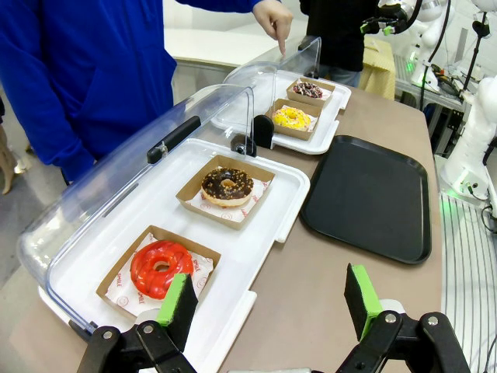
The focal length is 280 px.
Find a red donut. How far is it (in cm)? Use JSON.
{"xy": [151, 281], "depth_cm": 35.3}
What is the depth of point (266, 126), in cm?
59.6
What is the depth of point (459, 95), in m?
1.34
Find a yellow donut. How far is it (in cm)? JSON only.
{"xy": [293, 118], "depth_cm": 68.4}
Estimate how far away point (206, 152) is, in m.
0.61
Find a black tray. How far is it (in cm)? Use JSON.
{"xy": [366, 201], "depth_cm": 53.0}
